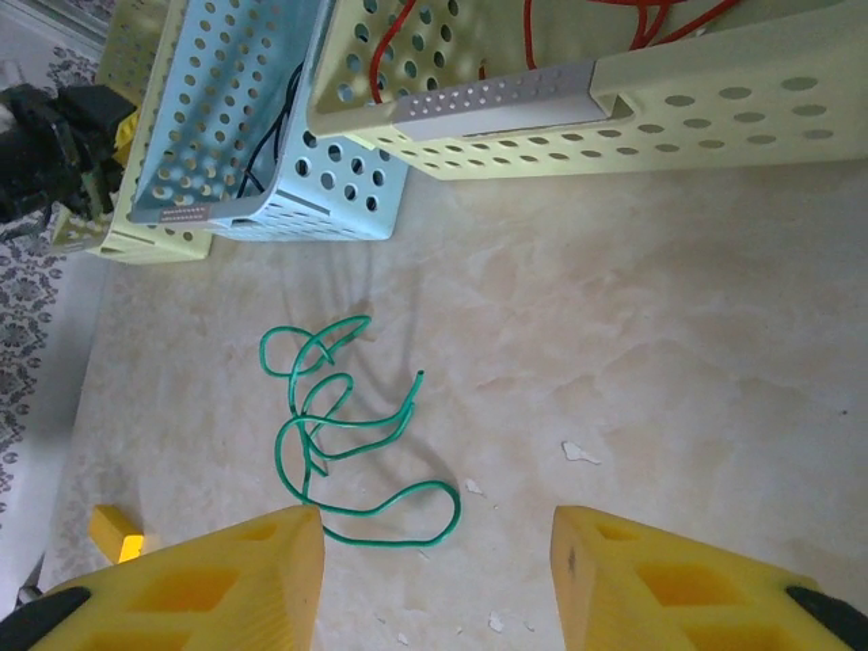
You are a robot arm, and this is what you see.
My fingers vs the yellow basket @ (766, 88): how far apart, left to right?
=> 85 millimetres right
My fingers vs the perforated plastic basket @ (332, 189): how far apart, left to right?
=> 51 millimetres left
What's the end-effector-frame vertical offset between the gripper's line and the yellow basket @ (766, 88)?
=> 70 millimetres up
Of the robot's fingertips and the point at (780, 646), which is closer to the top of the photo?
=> the robot's fingertips
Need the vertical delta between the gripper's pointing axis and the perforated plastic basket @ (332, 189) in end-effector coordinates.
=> 20 millimetres up
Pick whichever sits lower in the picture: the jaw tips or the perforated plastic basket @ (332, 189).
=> the jaw tips
